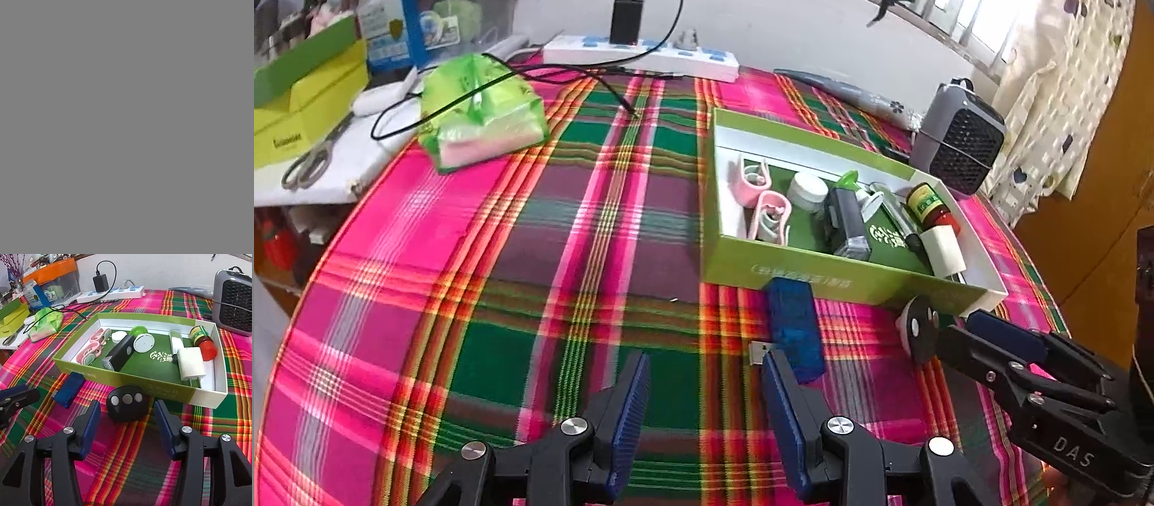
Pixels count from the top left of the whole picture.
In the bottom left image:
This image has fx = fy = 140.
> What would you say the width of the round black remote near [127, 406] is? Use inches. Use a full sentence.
From the image, the width of the round black remote near [127, 406] is estimated at 1.9 inches.
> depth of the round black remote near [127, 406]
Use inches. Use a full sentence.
The round black remote near [127, 406] lies at roughly 5.5 inches from the camera.
